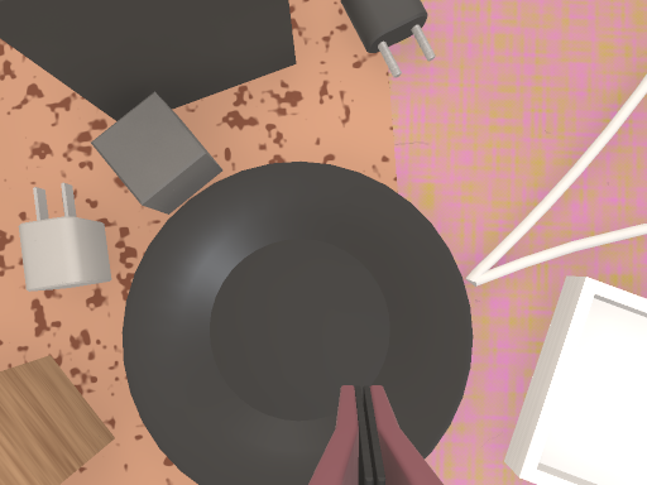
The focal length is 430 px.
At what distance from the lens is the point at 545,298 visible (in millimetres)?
217

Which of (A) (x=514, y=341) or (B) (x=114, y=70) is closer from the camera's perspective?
(B) (x=114, y=70)

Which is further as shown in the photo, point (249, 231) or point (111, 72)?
point (249, 231)

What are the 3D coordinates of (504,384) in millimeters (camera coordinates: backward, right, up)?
(-215, 91, -71)

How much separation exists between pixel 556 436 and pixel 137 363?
203mm

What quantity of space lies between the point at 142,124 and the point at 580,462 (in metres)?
0.259

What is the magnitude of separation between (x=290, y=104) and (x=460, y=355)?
0.488ft

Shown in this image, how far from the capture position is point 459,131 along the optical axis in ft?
0.727

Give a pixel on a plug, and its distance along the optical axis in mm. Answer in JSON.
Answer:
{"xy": [62, 248], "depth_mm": 184}

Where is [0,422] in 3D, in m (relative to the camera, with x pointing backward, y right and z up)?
(-0.164, -0.123, -0.069)

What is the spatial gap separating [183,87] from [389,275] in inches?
5.26

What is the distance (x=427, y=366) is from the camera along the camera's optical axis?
0.659ft

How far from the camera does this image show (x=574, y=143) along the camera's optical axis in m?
0.222

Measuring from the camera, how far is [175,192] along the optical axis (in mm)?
198

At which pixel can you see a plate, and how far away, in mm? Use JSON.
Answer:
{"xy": [291, 322], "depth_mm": 211}

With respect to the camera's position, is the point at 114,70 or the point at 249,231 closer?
the point at 114,70

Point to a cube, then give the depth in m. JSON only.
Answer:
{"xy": [44, 426], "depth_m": 0.180}

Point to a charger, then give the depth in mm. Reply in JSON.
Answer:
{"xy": [388, 25], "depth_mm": 205}

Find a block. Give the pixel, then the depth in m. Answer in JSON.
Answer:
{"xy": [157, 155], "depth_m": 0.184}

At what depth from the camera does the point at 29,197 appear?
218mm

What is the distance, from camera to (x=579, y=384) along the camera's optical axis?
0.212 meters

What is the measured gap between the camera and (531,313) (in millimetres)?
217
